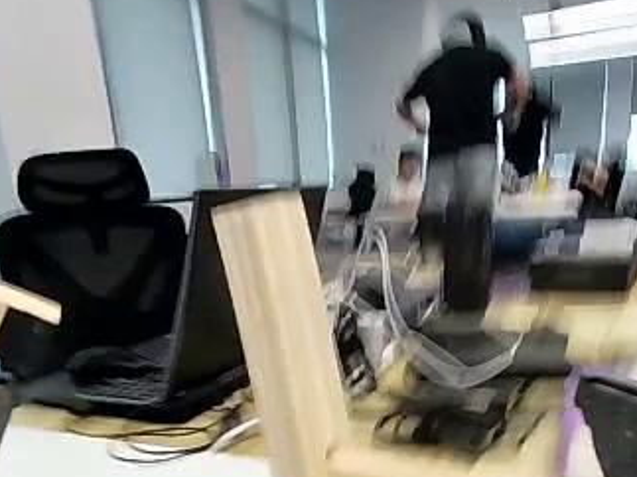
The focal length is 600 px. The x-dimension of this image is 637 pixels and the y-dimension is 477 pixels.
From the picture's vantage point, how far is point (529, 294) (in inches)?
48.70

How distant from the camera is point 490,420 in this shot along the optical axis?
0.564 m

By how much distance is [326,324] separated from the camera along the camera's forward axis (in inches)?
8.34

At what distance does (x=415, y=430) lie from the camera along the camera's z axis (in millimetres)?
567

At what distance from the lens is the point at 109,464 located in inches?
20.23

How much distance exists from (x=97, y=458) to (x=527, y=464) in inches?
15.44

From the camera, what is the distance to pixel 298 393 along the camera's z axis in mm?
203

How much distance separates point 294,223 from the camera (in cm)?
19.8

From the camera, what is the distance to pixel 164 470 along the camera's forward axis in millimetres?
498

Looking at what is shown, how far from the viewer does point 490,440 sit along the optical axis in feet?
1.799

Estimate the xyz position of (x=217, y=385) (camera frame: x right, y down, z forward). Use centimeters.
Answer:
(-12.0, 17.4, 68.9)

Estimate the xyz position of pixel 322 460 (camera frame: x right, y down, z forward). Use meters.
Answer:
(0.002, 0.081, 0.209)

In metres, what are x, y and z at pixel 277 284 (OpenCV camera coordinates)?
(-0.013, 0.015, 0.192)
